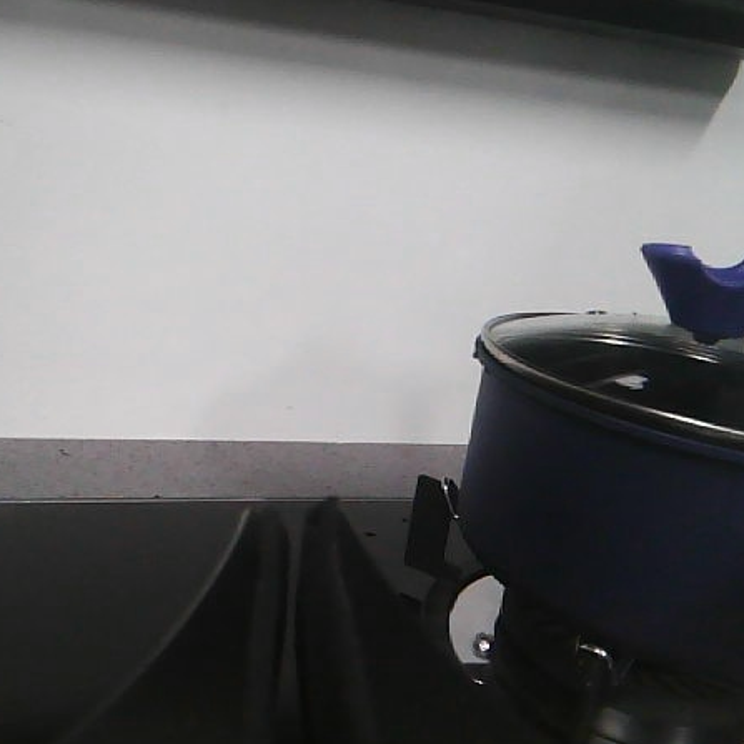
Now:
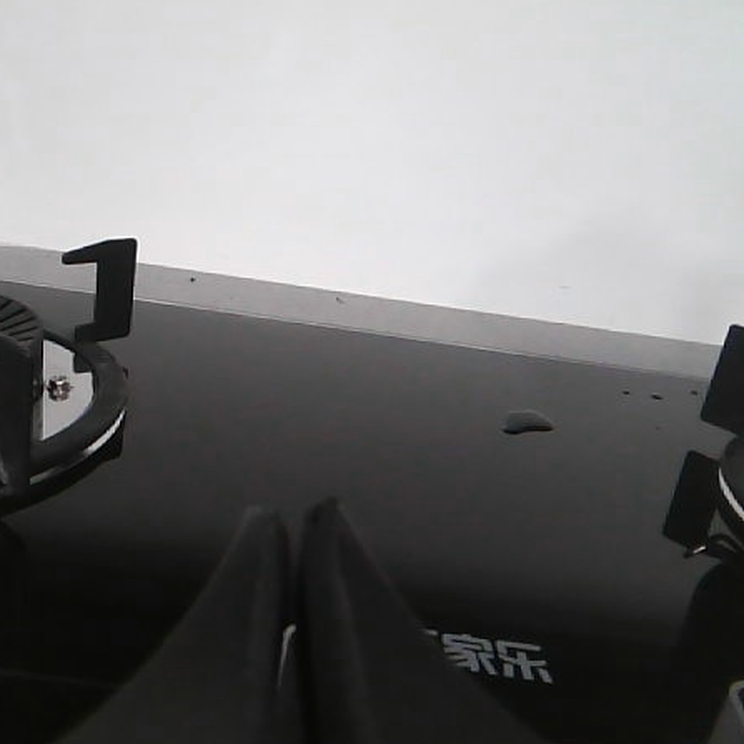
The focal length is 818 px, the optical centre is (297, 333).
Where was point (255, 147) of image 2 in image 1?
out of view
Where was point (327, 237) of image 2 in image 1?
[43, 386]
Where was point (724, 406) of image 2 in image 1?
[424, 550]
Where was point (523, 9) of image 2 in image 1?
[216, 155]
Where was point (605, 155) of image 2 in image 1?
[310, 284]
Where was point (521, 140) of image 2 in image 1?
[231, 276]
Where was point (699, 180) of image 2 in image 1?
[396, 300]
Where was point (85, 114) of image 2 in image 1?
out of view
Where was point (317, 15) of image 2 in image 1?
[2, 167]
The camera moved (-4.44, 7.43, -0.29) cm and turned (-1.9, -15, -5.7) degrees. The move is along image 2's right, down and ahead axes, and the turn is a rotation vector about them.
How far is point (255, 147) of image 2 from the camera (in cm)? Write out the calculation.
In image 1: out of view, so can't triangulate
Estimated depth ~ 55.1 cm
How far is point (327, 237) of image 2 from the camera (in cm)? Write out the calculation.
In image 1: (43, 386)
Lens distortion: small
Without the rotation = (43, 386) rotated by (1.9, 15, 5.7) degrees = (262, 343)
Parallax in y = 343 - 237 = 106 px
Pixels from centre = 343 - 333 = 10 px
Depth = (focal length * move down - pixels from centre * move ahead) / parallax = (818 * 7.43 - 10 * (-0.29)) / 106 = (6077.74 - (-2.9)) / 106 = 6080.64 / 106 = 57.4 cm
